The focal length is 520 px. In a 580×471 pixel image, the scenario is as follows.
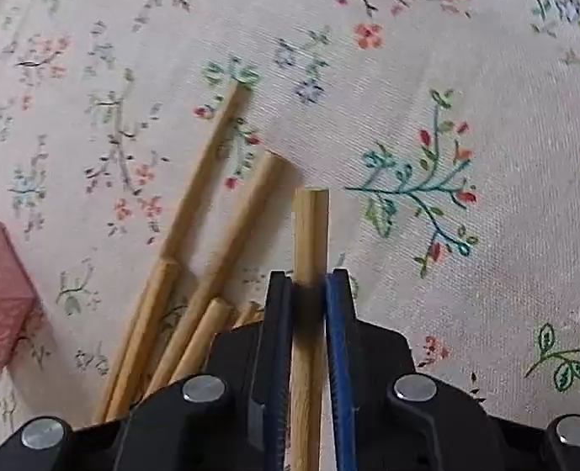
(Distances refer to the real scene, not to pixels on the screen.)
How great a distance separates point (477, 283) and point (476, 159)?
0.038 m

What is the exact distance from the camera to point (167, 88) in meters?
0.215

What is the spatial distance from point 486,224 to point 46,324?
0.719ft

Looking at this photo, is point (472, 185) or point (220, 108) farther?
point (220, 108)

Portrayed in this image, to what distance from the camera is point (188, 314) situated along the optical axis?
19.5 cm

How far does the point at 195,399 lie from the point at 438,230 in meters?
0.105

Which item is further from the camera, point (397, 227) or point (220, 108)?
point (220, 108)

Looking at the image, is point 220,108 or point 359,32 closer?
point 359,32

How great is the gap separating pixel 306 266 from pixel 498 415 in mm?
82

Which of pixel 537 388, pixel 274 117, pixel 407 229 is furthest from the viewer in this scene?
pixel 274 117

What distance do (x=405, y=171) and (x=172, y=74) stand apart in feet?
0.374

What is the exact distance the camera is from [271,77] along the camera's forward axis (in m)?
0.188

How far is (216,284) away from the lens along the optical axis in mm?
192

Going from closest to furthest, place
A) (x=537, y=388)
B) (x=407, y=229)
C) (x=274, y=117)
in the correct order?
1. (x=537, y=388)
2. (x=407, y=229)
3. (x=274, y=117)

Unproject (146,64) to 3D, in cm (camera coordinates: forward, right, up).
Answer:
(22.2, -6.7, 7.7)

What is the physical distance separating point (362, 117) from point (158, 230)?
98mm

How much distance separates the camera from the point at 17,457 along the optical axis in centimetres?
5.6

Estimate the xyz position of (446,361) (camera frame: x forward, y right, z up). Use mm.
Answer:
(152, 47, -40)

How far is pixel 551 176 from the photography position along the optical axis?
0.452 feet

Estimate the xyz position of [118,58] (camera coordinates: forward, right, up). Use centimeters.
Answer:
(23.4, -8.5, 8.5)

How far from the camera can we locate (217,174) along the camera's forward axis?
0.650 feet

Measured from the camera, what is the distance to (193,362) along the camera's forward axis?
19.5 cm

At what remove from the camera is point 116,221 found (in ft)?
0.742
